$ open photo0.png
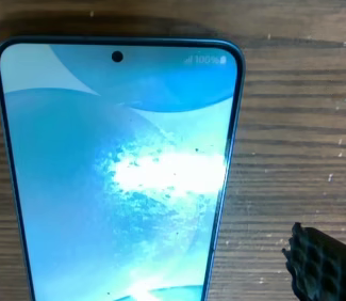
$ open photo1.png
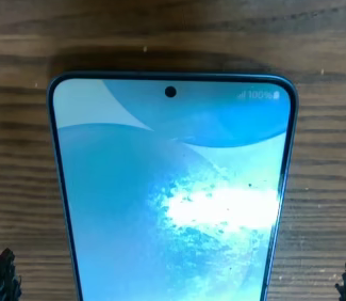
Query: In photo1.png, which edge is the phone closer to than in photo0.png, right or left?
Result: right
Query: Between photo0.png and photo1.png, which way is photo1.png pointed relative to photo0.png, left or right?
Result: left
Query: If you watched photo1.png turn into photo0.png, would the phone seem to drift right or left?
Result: left
